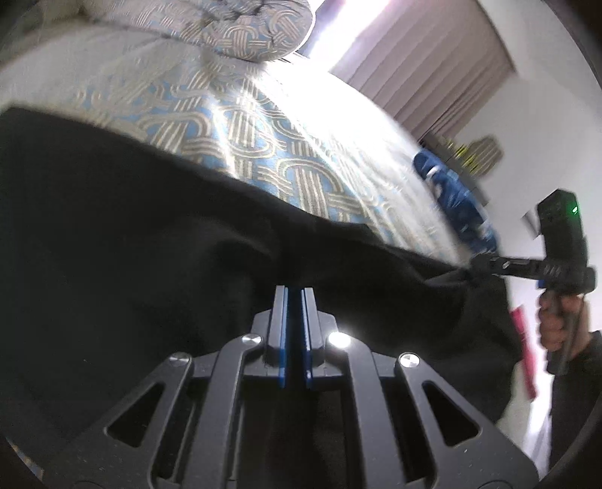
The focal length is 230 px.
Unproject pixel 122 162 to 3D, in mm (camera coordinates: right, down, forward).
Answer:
(-92, -41, 96)

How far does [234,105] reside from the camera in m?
0.204

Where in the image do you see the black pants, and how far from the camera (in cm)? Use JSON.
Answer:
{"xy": [131, 245], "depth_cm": 9.1}

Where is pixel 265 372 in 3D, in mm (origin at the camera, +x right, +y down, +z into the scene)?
(-8, 43, 65)

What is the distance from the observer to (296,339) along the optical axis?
99 mm

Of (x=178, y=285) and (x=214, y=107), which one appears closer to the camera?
(x=178, y=285)

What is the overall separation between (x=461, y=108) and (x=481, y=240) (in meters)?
2.418

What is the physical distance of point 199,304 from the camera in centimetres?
9.5

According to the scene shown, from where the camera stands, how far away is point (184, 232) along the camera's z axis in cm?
10.6

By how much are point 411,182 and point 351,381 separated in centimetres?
40.6

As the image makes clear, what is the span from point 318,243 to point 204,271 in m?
0.067

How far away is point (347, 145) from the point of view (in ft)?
0.962

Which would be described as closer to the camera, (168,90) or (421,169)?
(168,90)

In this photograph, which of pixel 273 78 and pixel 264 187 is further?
pixel 273 78

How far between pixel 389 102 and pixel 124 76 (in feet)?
7.313

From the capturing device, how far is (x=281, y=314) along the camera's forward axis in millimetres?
90

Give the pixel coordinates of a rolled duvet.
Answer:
(233, 26)

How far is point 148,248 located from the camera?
3.73 inches

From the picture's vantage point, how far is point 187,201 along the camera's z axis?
110 millimetres
